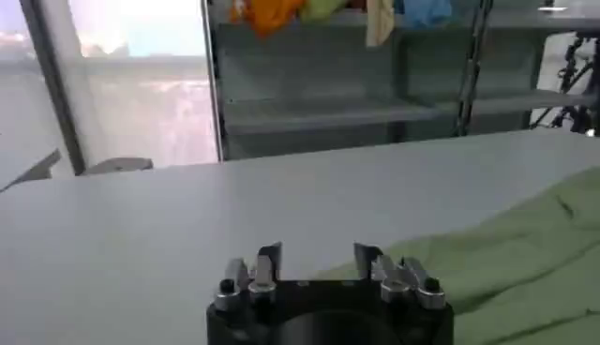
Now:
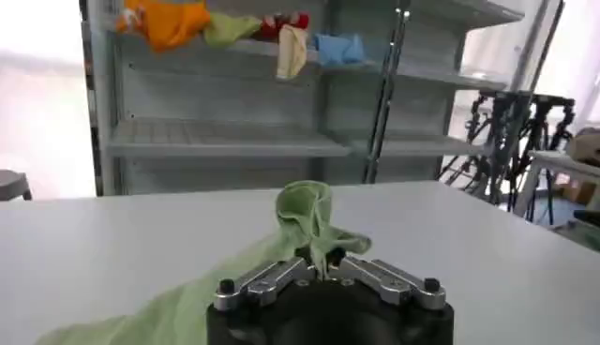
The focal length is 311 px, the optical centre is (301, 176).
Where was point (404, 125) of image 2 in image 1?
[490, 82]
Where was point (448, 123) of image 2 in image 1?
[537, 75]
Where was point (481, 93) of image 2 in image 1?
[579, 35]
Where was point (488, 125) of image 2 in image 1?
[589, 70]
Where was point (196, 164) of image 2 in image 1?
[287, 139]
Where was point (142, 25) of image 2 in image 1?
[249, 12]
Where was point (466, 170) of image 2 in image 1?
[558, 124]
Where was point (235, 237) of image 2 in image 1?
[393, 177]
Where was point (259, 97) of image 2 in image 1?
[340, 70]
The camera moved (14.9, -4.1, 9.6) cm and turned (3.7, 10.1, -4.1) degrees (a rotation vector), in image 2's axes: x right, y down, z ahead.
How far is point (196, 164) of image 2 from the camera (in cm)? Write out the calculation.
Same point in image 1: (287, 139)
Lens distortion: small
Without the rotation = (287, 139) rotated by (-3.7, -10.1, 4.1) degrees = (233, 156)
Disparity in x = 233 − 196 = 37 px
Pixels from centre = 233 − 301 = -68 px
Depth = (focal length × move right − pixels from centre × move ahead) ÷ disparity = (311 × 14.9 − (-68) × 9.6) ÷ 37 = (4633.9 − (-652.8)) ÷ 37 = 5286.7 ÷ 37 = 142.9 cm
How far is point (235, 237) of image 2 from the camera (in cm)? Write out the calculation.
Same point in image 1: (393, 177)
Lens distortion: small
Without the rotation = (393, 177) rotated by (-3.7, -10.1, 4.1) degrees = (335, 201)
Disparity in x = 335 − 235 = 100 px
Pixels from centre = 335 − 301 = 34 px
Depth = (focal length × move right − pixels from centre × move ahead) ÷ disparity = (311 × 14.9 − 34 × 9.6) ÷ 100 = (4633.9 − 326.4) ÷ 100 = 4307.5 ÷ 100 = 43.1 cm
